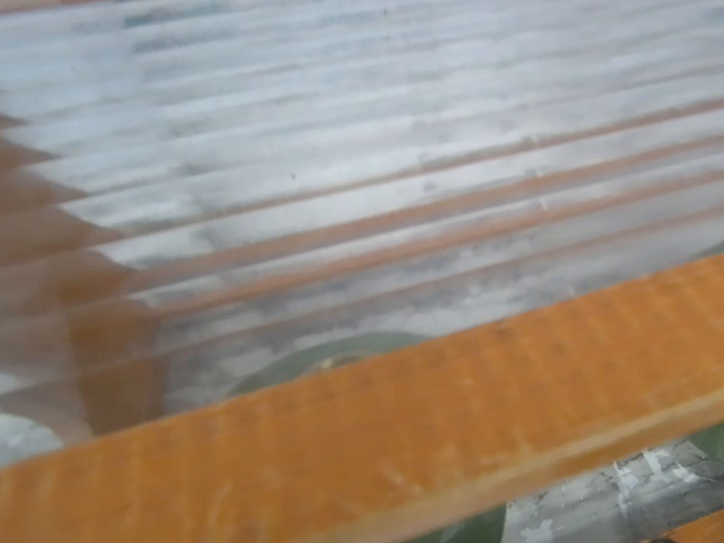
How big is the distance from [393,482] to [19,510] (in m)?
0.04

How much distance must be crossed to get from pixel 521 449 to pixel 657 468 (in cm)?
18.6

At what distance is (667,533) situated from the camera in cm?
15.7

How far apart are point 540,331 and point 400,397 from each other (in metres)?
0.02

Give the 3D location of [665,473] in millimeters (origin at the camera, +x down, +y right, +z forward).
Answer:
(84, 135, 181)

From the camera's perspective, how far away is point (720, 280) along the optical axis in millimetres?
59

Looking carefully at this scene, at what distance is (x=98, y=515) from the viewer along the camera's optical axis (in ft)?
0.16

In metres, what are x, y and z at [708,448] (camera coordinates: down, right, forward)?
(0.066, 0.138, 0.162)

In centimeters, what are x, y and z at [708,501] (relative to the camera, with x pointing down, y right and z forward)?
(9.2, 14.9, 17.2)

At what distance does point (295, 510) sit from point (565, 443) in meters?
0.03

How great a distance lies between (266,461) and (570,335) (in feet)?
0.13

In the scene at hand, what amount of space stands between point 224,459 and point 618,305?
0.05m

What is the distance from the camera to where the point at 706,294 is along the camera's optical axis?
0.191 feet

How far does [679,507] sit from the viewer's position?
173 millimetres

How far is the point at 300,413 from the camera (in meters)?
0.05

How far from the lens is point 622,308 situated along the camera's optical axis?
0.06 metres

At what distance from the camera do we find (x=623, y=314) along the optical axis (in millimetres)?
58

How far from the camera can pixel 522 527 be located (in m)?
0.18
